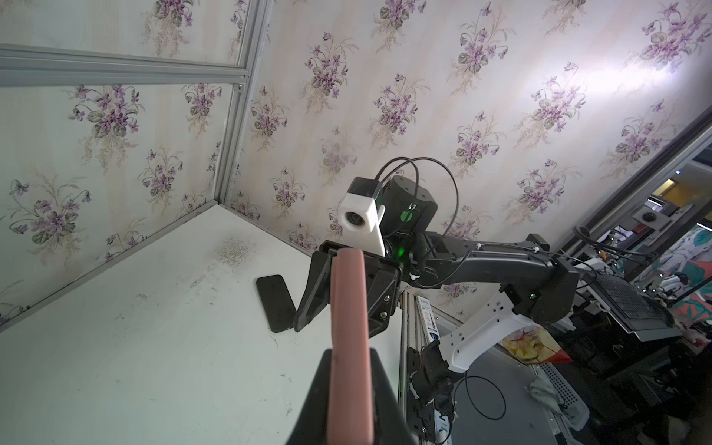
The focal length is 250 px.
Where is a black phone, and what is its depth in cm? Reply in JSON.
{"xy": [273, 291], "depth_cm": 66.6}
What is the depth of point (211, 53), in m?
0.60
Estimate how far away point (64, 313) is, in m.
0.45
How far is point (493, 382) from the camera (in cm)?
77.6
